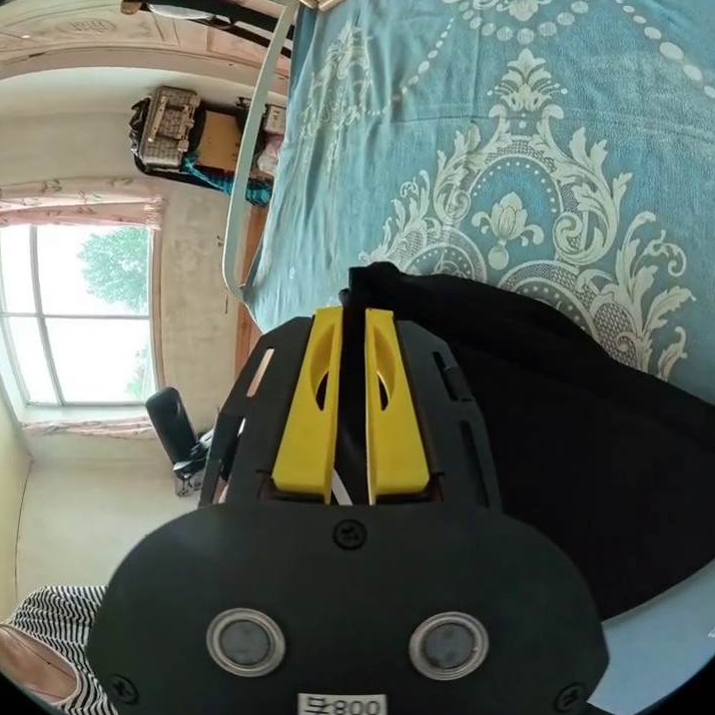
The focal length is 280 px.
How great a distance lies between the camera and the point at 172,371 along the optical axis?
2.500 m

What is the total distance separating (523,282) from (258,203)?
2104mm

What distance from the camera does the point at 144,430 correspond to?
2.517 metres

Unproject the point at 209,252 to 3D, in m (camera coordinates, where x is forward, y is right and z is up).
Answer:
(2.136, -1.295, 0.882)

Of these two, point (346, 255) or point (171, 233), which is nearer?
point (346, 255)

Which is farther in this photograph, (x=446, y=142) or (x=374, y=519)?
(x=446, y=142)

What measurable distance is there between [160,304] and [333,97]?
8.352 feet

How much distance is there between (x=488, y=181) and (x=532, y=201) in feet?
0.133

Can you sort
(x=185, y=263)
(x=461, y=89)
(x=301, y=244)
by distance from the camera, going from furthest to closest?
(x=185, y=263), (x=301, y=244), (x=461, y=89)

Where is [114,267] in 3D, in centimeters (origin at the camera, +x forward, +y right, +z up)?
(183.7, -215.4, 71.5)

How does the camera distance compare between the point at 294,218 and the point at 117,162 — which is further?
the point at 117,162

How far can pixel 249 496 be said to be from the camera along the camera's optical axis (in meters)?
0.059

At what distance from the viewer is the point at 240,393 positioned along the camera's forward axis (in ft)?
0.266

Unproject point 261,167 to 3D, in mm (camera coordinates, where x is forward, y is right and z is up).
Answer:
(1365, -572, 1110)

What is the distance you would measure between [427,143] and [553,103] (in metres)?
0.122

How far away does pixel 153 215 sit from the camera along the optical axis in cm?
166.0

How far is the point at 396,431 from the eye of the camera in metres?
0.074

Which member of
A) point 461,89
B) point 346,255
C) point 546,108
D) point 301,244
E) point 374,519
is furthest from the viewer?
point 301,244

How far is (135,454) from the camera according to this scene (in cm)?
261.9

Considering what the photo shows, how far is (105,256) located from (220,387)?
1768 mm

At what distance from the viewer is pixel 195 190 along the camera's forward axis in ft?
5.794

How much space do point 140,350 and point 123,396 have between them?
624 millimetres

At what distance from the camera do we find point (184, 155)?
1144mm
